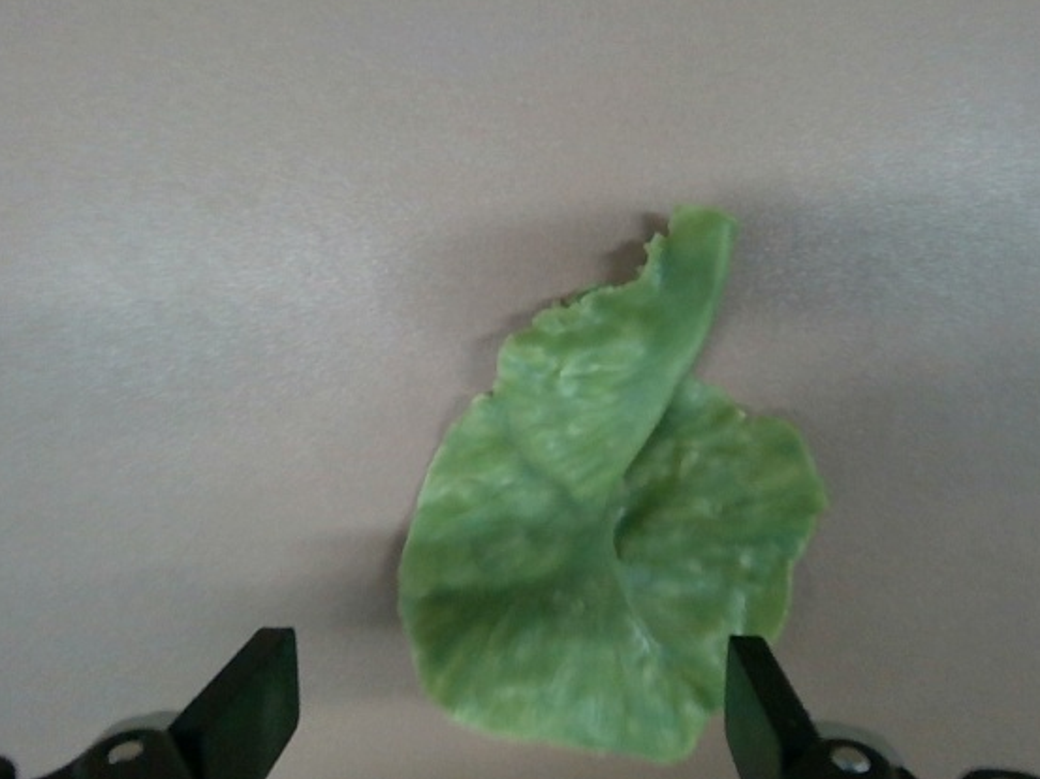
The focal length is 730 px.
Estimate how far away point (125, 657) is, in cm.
20.1
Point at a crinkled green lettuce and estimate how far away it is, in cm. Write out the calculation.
Position in the image: (610, 537)
Endpoints: (538, 741), (719, 212)
Span in the image = sqrt((719 - 538)^2 + (741 - 212)^2) = 559 px
True span ≈ 14.8 cm
Depth = focal length * true span / span in the image = 730 * 14.8 / 559 = 19.3 cm
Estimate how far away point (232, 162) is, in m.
0.184
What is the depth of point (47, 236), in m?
0.184
